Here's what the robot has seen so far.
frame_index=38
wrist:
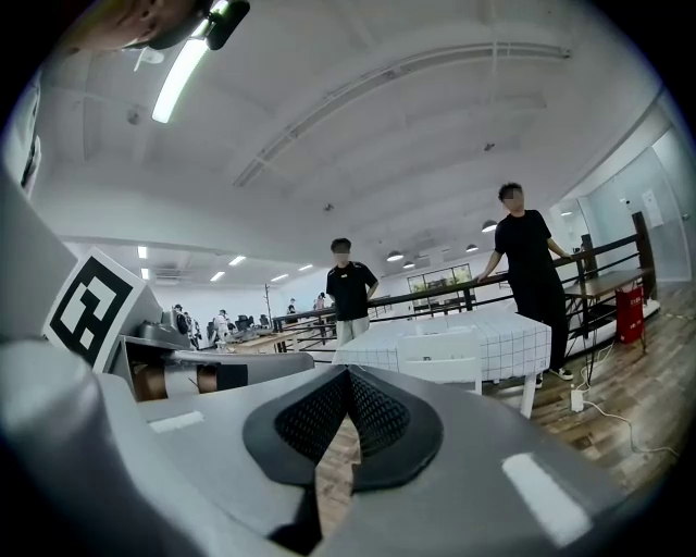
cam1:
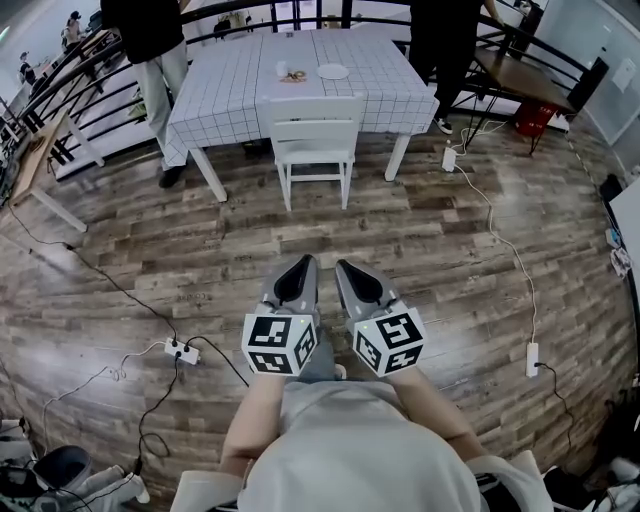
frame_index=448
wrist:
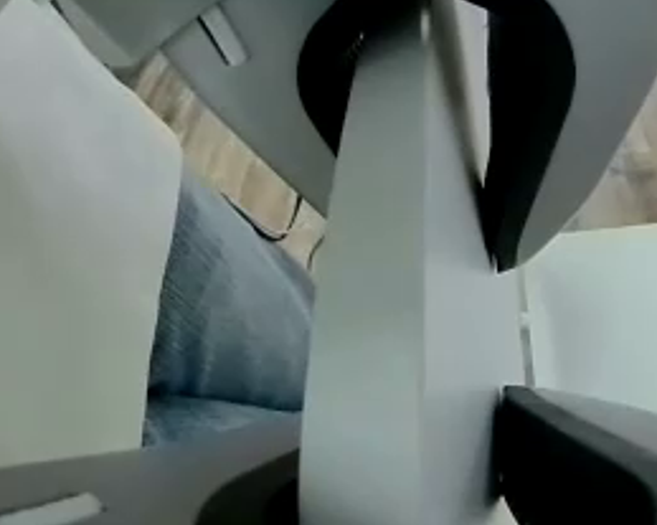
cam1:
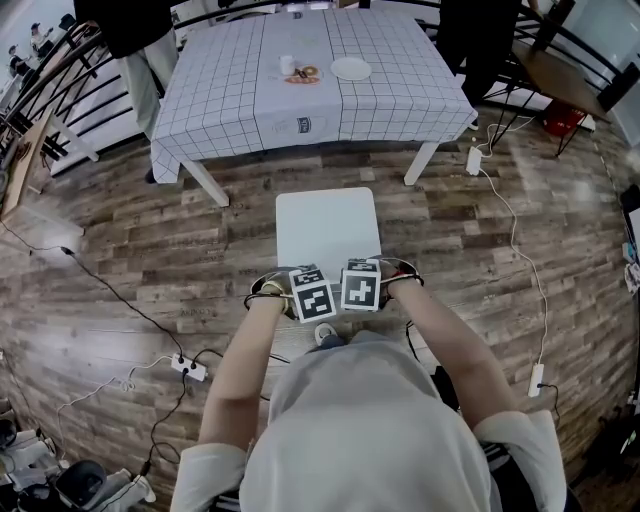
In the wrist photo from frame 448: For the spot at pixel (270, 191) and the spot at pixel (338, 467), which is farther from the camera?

spot at pixel (270, 191)

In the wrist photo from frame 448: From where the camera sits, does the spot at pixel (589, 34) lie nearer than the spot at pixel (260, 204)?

yep

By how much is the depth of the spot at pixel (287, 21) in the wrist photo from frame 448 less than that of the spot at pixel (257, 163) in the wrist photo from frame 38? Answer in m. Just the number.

1.91

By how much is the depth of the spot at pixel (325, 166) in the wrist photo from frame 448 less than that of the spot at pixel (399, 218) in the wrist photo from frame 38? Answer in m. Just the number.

4.58

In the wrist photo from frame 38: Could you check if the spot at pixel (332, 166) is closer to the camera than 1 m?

nope

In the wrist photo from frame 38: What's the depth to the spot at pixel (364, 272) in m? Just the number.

1.81

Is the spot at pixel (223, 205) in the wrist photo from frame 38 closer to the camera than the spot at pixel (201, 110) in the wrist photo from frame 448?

nope

